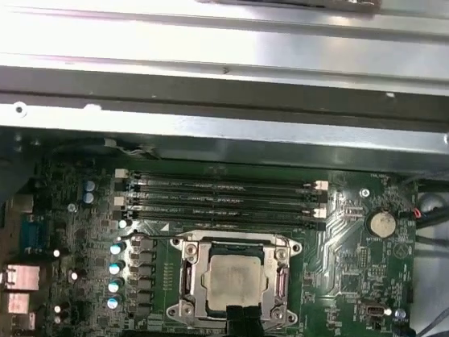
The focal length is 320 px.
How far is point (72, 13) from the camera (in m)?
0.270
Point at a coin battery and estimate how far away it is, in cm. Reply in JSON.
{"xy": [381, 222], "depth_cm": 24.7}
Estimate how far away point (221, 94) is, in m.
0.099
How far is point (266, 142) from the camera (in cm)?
10.4
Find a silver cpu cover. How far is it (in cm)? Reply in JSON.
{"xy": [187, 279], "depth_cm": 24.4}
